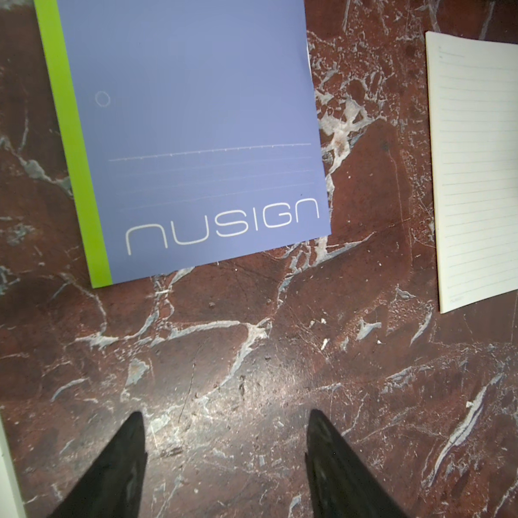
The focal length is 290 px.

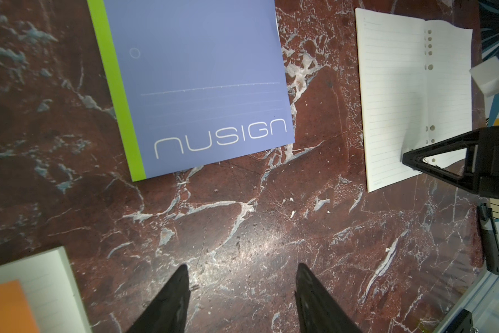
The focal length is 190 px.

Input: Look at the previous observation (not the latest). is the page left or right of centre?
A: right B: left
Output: A
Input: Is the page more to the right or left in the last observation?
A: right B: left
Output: A
